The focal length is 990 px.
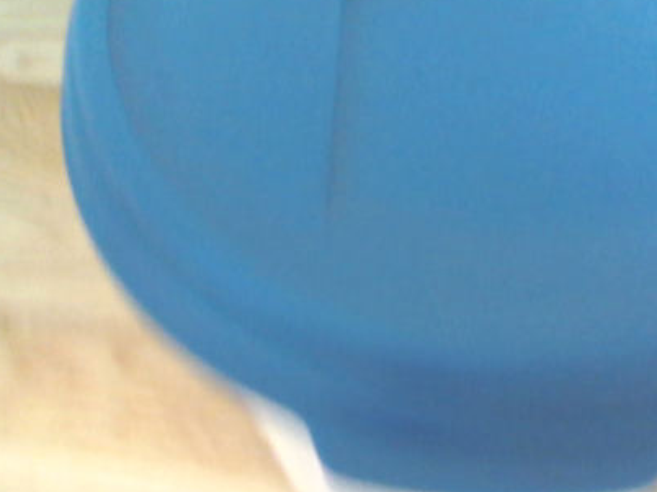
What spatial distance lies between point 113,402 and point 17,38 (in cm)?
16.5

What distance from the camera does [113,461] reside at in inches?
12.91

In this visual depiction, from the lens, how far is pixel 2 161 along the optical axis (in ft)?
1.263

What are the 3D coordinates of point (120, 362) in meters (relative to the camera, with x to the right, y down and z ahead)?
(-0.072, 0.040, 0.343)

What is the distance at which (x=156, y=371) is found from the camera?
341mm

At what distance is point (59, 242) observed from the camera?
367mm

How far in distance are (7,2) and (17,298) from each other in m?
0.137

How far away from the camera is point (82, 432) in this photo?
0.333 metres

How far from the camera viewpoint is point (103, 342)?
1.139 ft

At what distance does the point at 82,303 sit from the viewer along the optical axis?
0.355 metres

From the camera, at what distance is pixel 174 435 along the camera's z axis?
330mm

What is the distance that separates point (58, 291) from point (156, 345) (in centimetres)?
4.3

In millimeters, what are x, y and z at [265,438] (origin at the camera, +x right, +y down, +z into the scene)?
(-21, 64, 326)

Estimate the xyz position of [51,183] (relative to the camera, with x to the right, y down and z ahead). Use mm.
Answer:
(-104, -23, 378)

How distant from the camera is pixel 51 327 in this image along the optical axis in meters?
0.351
